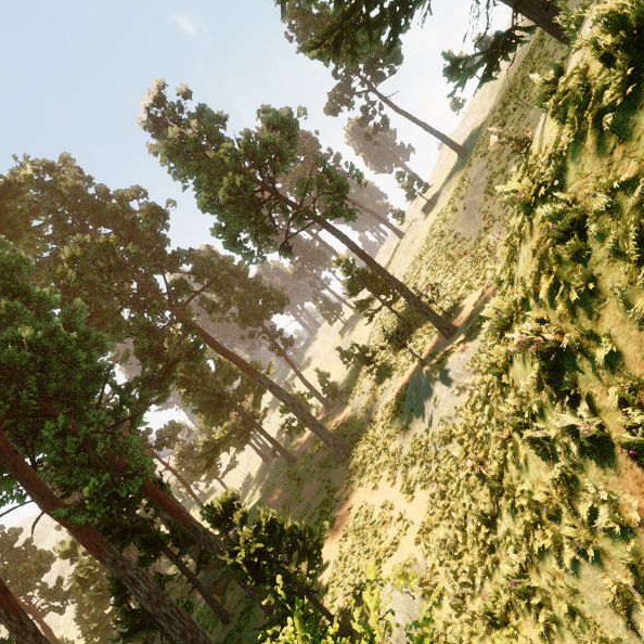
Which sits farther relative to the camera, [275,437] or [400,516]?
[275,437]

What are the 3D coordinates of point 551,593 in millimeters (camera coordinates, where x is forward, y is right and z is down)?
(6525, 4199, 4977)

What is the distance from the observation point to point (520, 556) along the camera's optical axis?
7.26m

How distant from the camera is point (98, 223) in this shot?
31.3m

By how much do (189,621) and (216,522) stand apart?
4.50 metres

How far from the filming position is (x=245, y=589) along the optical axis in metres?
14.5

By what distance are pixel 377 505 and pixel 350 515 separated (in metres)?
2.34

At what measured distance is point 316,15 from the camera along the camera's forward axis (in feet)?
143

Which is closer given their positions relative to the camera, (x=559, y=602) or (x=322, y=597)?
(x=559, y=602)

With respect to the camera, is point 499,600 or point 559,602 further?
point 499,600

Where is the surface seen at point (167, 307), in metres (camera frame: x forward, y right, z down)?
(24.73, -11.14, -1.07)

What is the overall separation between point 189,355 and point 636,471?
23.5 metres

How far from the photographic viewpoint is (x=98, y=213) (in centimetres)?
2824

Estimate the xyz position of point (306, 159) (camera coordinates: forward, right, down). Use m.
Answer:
(55.81, -2.58, -26.28)

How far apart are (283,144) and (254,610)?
24769 millimetres

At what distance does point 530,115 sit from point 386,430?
22595 millimetres

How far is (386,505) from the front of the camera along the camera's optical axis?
51.6 ft

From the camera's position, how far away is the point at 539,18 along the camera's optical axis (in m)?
12.5

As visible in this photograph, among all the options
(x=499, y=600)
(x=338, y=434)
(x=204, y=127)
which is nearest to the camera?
(x=499, y=600)

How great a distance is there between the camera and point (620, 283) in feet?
13.5

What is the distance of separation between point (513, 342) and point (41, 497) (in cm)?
1663

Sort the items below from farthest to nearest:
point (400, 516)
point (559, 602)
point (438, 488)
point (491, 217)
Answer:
1. point (491, 217)
2. point (400, 516)
3. point (438, 488)
4. point (559, 602)

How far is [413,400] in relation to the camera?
58.1 feet
